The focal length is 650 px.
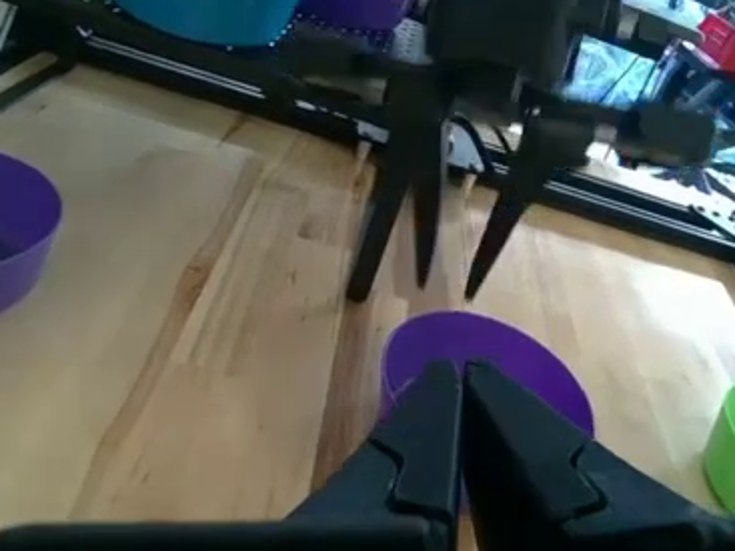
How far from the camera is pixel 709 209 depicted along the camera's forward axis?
2.414 feet

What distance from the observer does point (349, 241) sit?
1.627 ft

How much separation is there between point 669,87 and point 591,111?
2.497m

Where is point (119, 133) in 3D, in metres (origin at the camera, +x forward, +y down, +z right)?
(0.523, -0.113, -0.196)

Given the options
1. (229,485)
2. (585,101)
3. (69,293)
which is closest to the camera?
(585,101)

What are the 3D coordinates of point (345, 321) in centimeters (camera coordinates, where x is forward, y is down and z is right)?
(41.9, 3.0, -1.3)

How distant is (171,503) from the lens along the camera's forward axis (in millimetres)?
287

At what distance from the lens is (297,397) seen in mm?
356

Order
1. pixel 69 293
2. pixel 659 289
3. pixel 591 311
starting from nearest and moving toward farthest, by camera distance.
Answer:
pixel 69 293
pixel 591 311
pixel 659 289

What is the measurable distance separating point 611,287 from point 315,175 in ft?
0.907

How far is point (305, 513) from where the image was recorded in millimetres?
58

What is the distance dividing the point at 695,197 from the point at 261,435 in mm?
647

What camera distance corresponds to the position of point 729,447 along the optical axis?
0.369 metres

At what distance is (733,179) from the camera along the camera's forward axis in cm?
295.2

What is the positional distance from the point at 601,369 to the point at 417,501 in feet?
1.412

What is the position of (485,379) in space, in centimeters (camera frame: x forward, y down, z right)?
(9.3, 1.5, 1.7)

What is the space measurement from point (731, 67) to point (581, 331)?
2.031 meters

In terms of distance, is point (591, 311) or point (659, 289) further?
point (659, 289)

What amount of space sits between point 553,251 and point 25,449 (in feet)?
1.444

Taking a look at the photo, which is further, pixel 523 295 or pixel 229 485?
pixel 523 295

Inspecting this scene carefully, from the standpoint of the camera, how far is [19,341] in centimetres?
33.4

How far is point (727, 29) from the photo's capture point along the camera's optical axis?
2068mm

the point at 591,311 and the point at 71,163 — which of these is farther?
the point at 591,311
